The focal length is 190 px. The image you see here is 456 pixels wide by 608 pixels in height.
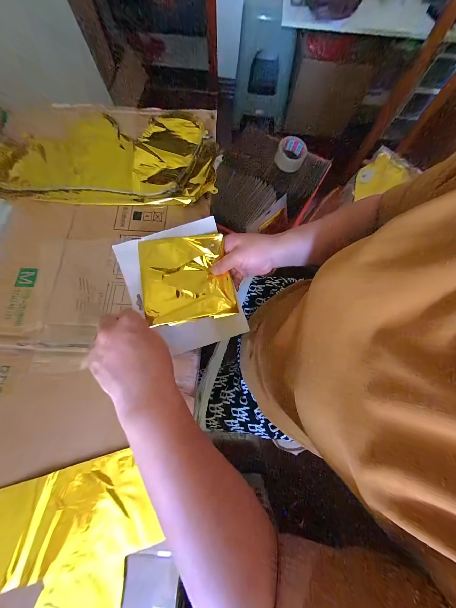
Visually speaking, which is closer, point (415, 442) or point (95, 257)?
point (415, 442)

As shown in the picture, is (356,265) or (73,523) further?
(73,523)

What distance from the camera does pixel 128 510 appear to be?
0.255 meters

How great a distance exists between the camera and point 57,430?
0.264 metres

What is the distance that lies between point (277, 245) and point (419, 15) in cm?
202.4

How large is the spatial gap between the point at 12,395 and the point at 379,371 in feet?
1.491

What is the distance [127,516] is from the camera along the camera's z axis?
0.825 feet

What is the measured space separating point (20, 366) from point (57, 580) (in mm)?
265

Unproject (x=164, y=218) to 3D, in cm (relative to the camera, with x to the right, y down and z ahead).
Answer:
(-11.8, -15.9, 35.9)

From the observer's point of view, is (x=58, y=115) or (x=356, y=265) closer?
(x=356, y=265)

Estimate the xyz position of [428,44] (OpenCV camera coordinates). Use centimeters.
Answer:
(94.2, -122.1, 90.4)

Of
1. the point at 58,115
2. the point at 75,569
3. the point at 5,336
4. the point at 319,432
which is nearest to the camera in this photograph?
the point at 319,432

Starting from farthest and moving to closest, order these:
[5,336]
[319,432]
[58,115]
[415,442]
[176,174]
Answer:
[58,115] → [176,174] → [5,336] → [319,432] → [415,442]

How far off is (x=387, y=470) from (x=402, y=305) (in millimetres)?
112

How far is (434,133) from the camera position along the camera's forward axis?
2.190ft

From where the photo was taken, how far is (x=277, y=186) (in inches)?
28.86

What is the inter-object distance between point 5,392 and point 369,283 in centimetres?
48.7

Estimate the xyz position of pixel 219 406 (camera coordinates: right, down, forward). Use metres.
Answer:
(-0.021, 0.246, 0.462)

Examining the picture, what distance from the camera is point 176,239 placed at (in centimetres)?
29.5

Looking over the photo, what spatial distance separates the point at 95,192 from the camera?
1.175 ft

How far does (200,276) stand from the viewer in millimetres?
309

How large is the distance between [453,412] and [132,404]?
8.59 inches

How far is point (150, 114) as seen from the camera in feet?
1.383
